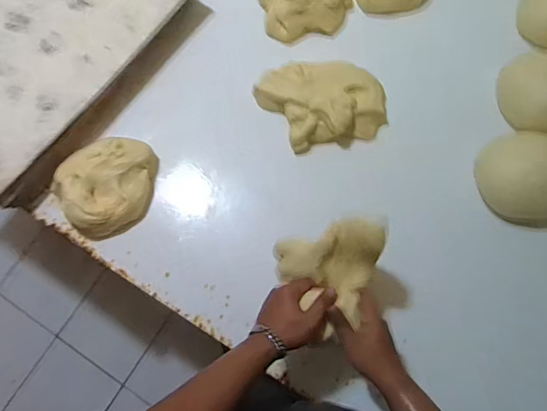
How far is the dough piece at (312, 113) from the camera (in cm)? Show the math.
Edge pixels: (254, 99), (385, 99)
Physical size ≈ 25.3 cm
Size in pixels = 385 - 254 = 131 px
Focal length ≈ 430 px
Depth = focal length · physical size / size in pixels = 430 · 25.3 / 131 = 83.0 cm
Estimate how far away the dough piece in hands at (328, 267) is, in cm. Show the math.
Edge pixels: (273, 249), (384, 249)
Physical size ≈ 16.7 cm
Size in pixels = 384 - 273 = 111 px
Depth = focal length · physical size / size in pixels = 430 · 16.7 / 111 = 64.7 cm
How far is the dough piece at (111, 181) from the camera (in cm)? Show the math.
Edge pixels: (50, 185), (154, 185)
Physical size ≈ 19.4 cm
Size in pixels = 154 - 50 = 104 px
Depth = focal length · physical size / size in pixels = 430 · 19.4 / 104 = 80.2 cm
